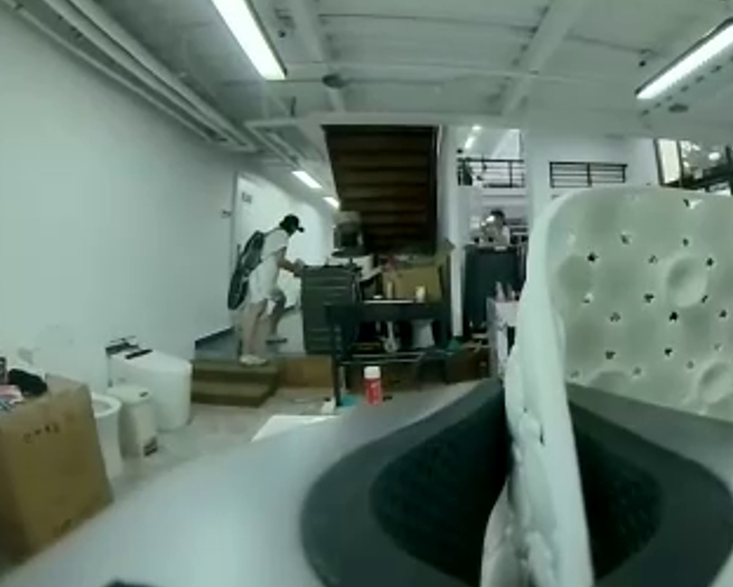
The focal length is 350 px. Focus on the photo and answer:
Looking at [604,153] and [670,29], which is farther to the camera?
[604,153]

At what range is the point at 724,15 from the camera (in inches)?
41.15

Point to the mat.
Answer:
(550, 426)

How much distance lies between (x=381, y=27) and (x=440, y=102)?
1296 mm

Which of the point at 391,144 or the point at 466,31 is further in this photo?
the point at 391,144

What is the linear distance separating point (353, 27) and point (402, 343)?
2838 mm

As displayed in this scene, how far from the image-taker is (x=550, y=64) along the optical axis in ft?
7.49

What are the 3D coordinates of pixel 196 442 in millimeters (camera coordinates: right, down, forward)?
(-1208, 1040, 2548)

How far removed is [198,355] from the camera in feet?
12.90

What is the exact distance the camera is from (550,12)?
1590 mm

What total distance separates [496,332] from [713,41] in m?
2.76

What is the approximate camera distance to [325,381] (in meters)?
3.52

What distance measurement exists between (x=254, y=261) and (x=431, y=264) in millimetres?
1711

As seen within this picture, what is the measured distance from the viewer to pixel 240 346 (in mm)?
3834

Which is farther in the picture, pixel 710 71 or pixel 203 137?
pixel 203 137

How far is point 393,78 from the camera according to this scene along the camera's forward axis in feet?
9.45

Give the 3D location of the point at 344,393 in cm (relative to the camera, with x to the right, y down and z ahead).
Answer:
(-21.5, 88.4, 331.6)

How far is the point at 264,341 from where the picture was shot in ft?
12.70
